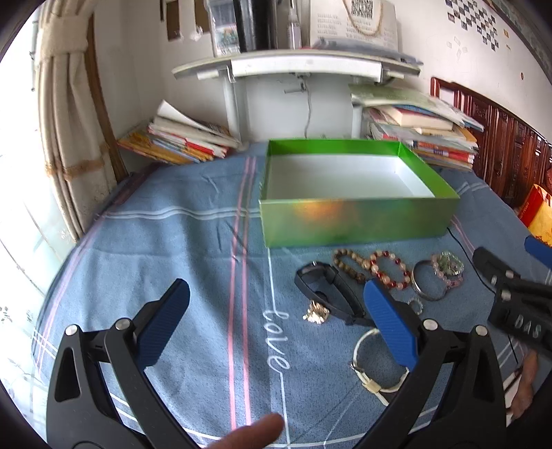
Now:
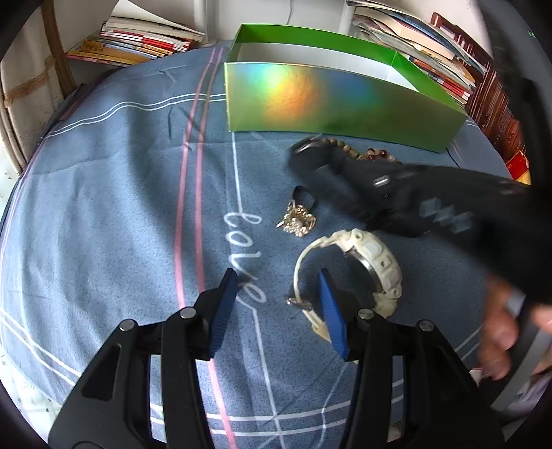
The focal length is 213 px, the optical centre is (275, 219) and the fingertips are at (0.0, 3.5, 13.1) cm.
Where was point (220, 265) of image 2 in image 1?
[260, 345]
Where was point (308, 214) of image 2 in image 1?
[323, 308]
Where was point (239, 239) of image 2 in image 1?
[273, 329]
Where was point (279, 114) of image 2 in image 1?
[302, 234]
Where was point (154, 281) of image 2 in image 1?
[212, 352]
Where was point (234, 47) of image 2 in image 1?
[265, 167]
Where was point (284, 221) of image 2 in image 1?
[307, 314]
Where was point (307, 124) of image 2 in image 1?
[324, 238]
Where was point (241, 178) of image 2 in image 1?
[275, 286]
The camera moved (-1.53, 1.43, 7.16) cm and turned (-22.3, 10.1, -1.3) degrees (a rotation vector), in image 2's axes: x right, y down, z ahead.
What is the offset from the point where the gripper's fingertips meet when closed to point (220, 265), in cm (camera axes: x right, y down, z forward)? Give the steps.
Match in image 1: (260, 345)
Lens distortion: too large to triangulate
Estimated depth ≈ 13.1 cm
Right of the camera = (x − centre x) × depth ÷ focal length = (220 − 275) × 13.1 ÷ 213 = -3.4 cm
Down from the camera = (y − centre y) × depth ÷ focal length = (265 − 219) × 13.1 ÷ 213 = 2.8 cm
From the fingertips = (right, down, depth) − fingertips = (-3.4, 2.8, 13.1) − (0.0, 3.5, 13.1) = (-3.4, -0.7, 0.0) cm
Would closing now pinch that exact spot? maybe
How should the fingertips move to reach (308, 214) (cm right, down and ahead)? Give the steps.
Match in image 1: (323, 308)
Lens distortion: too large to triangulate
Estimated depth ≈ 13.9 cm
Right of the camera = (x − centre x) × depth ÷ focal length = (308 − 275) × 13.9 ÷ 213 = 2.2 cm
Down from the camera = (y − centre y) × depth ÷ focal length = (214 − 219) × 13.9 ÷ 213 = -0.3 cm
From the fingertips = (right, down, depth) − fingertips = (2.2, -0.3, 13.9) − (0.0, 3.5, 13.1) = (2.2, -3.8, 0.8) cm
Would closing now pinch that exact spot? no
